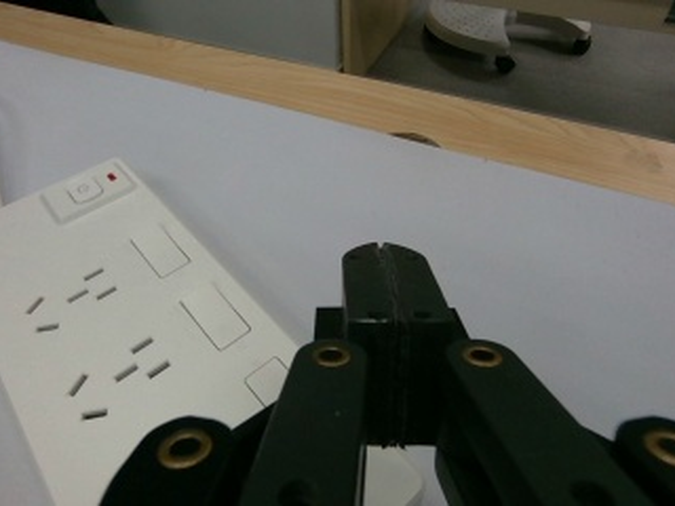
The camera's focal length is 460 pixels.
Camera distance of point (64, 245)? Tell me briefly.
The camera sees point (64, 245) at a depth of 197 millimetres.
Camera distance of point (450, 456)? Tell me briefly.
The camera sees point (450, 456) at a depth of 73 millimetres.
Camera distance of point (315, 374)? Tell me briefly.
The camera sees point (315, 374) at a depth of 68 millimetres.
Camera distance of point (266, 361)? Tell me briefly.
The camera sees point (266, 361) at a depth of 159 millimetres.
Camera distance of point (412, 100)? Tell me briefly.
The camera sees point (412, 100) at a depth of 355 millimetres.
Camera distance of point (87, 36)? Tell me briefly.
The camera sees point (87, 36) at a depth of 439 millimetres.
